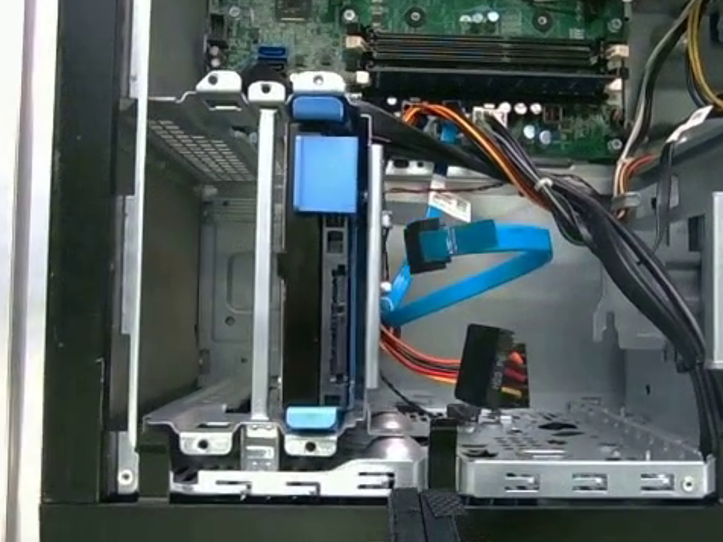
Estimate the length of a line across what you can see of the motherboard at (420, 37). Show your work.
True size ≈ 24.2 cm
Edge pixels: (208, 37), (625, 37)
Size in the image = 625 - 208 = 417 px
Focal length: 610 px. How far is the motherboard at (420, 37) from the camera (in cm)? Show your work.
Depth = focal length × true size / size in the image = 610 × 24.2 / 417 = 35.4 cm
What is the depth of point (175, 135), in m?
0.253
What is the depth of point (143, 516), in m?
0.185
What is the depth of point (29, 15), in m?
0.366
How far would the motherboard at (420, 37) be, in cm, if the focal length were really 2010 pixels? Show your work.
Depth = focal length × true size / size in the image = 2010 × 24.2 / 417 = 116.6 cm
